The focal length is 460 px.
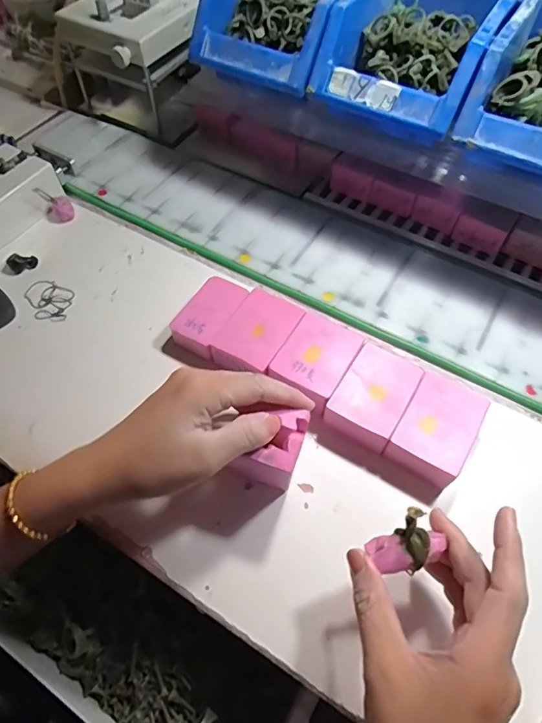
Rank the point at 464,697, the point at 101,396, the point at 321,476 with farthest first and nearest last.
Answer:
the point at 101,396, the point at 321,476, the point at 464,697

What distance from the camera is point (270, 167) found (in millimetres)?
552

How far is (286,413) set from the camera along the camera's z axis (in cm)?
30.5

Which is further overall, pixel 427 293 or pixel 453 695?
pixel 427 293

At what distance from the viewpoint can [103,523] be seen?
339 mm

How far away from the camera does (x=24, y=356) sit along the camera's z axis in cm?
41.8

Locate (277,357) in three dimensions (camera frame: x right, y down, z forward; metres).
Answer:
(0.006, -0.003, 0.372)

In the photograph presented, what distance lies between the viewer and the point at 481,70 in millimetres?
332

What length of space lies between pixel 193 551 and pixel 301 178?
1.373 feet

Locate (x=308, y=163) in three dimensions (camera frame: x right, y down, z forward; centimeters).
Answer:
(4.3, -22.9, 53.0)

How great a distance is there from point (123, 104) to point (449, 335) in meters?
0.532

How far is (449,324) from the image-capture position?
1.365 feet

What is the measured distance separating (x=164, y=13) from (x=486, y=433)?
1.836ft

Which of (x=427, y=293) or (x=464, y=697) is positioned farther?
(x=427, y=293)

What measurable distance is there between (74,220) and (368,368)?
14.32 inches

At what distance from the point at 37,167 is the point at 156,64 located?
0.181 meters

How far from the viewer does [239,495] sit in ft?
1.141

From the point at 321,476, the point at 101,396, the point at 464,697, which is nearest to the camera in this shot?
the point at 464,697

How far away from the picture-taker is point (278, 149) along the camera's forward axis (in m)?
0.541

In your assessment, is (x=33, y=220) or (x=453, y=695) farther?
(x=33, y=220)

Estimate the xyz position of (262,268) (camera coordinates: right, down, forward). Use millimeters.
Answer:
(-8, -92, 455)

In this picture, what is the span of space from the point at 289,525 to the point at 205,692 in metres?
0.142

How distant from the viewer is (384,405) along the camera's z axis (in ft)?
1.147
